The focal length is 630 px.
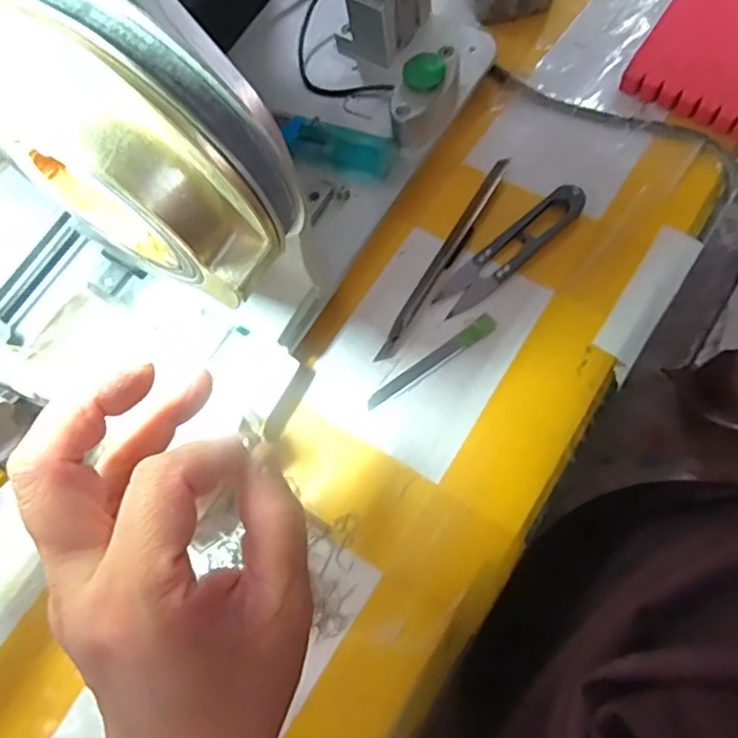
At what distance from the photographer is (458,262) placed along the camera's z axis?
35.1 centimetres

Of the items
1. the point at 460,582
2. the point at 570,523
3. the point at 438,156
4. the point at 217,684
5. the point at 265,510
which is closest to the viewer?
the point at 217,684

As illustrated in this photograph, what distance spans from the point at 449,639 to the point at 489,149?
27.1cm

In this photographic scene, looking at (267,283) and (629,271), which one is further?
(629,271)

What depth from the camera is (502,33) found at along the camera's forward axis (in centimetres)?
40.6

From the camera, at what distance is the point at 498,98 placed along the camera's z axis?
388mm

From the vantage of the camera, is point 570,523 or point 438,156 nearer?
point 438,156

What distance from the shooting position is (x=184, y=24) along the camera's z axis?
0.181 meters

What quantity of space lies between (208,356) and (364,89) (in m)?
0.190

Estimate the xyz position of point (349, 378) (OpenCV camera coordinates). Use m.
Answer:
(-0.010, 0.005, 0.337)

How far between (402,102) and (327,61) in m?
0.081

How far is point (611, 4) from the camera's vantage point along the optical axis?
399 mm

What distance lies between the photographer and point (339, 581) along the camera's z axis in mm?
308

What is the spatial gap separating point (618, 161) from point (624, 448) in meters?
0.240

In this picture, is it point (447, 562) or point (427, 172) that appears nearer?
point (447, 562)

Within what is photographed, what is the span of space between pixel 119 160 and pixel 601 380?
247mm

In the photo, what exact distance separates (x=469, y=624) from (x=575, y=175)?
25.1cm

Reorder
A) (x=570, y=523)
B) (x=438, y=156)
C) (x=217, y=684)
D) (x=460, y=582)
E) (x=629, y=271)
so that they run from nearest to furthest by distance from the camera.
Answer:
(x=217, y=684) < (x=460, y=582) < (x=629, y=271) < (x=438, y=156) < (x=570, y=523)

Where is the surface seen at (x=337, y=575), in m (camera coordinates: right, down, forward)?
(-0.015, 0.101, 0.308)

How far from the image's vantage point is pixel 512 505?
30.3 cm

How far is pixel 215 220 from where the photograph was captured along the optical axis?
0.200m

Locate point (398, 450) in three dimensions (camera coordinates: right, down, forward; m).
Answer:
(0.015, 0.042, 0.319)

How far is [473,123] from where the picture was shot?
1.254 ft
